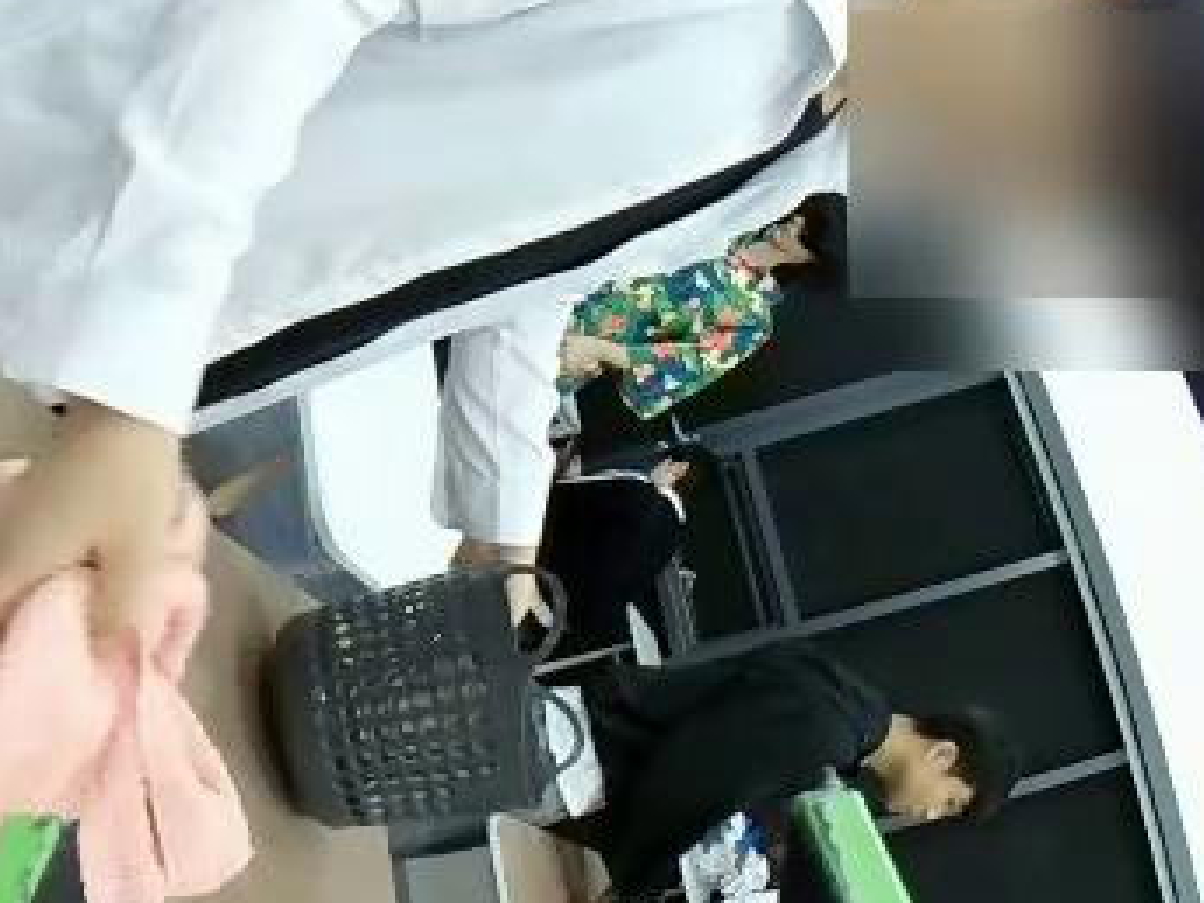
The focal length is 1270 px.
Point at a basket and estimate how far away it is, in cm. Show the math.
Position in the image: (400, 691)
Endpoints: (269, 712), (534, 685)
Size in pixels = √((534 - 269)² + (712 - 685)²) = 266 px
Real size ≈ 21.8 cm
Distance = focal length · real size / size in pixels = 1270 · 21.8 / 266 = 104.1 cm
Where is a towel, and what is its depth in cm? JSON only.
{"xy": [68, 726], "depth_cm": 59.7}
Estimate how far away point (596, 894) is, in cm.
264.6
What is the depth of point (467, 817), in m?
1.035
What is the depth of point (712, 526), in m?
5.155
